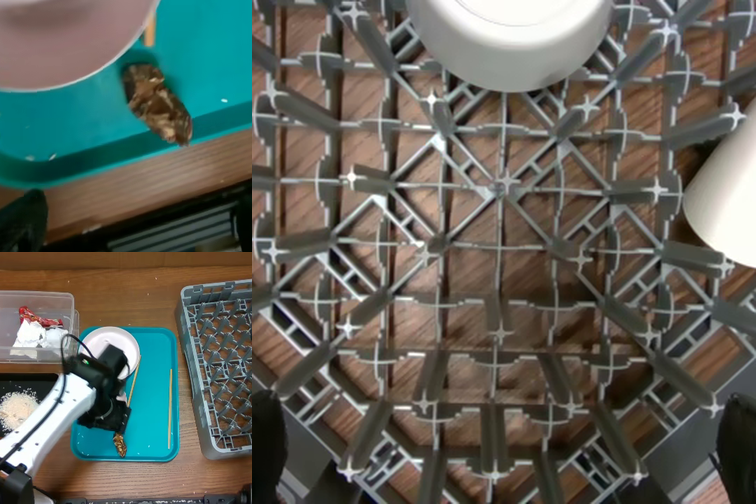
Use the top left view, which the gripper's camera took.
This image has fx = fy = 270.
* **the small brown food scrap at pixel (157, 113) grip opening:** 29 mm
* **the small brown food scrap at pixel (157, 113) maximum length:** 65 mm
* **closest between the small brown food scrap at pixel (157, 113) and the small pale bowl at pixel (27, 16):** the small pale bowl
